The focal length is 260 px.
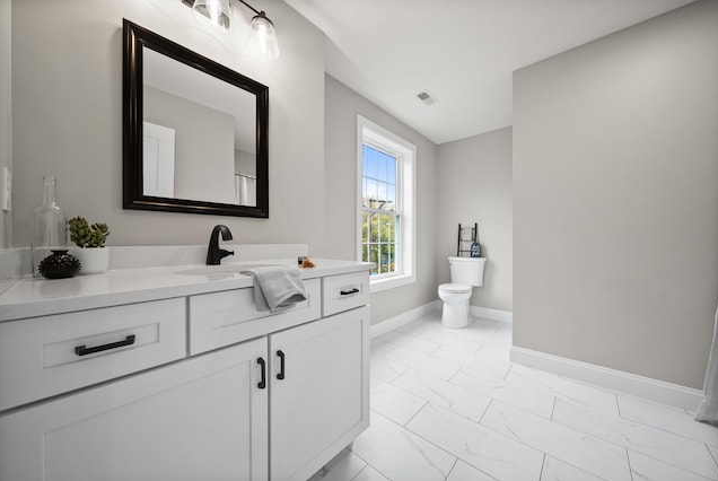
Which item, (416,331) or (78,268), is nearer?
(78,268)

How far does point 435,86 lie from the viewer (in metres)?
2.53

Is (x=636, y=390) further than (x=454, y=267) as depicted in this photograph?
No

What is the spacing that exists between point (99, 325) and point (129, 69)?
107cm

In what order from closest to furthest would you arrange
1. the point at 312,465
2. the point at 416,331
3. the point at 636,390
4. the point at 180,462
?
the point at 180,462 < the point at 312,465 < the point at 636,390 < the point at 416,331

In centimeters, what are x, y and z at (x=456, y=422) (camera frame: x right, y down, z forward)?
(57, 106, 154)

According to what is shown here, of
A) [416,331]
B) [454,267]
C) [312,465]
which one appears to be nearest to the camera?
[312,465]

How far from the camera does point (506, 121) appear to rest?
10.6ft

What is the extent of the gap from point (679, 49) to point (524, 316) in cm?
206

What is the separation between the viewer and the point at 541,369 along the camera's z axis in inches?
85.4

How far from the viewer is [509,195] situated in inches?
133

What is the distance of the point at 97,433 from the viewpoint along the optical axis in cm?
62

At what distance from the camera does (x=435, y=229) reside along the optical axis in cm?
400

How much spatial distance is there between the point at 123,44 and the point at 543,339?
3.15 metres

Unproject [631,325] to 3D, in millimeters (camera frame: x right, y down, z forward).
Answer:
(1895, 592, 1835)

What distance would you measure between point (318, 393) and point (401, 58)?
241cm

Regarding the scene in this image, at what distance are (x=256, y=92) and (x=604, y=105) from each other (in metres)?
2.41

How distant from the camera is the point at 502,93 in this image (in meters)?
2.64

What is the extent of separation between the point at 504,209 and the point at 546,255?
1.40 m

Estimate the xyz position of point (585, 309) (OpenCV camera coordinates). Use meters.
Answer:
(1.72, 0.53, 2.00)

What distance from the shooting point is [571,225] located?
6.72ft

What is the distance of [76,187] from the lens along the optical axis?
38.9 inches

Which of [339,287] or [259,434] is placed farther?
[339,287]
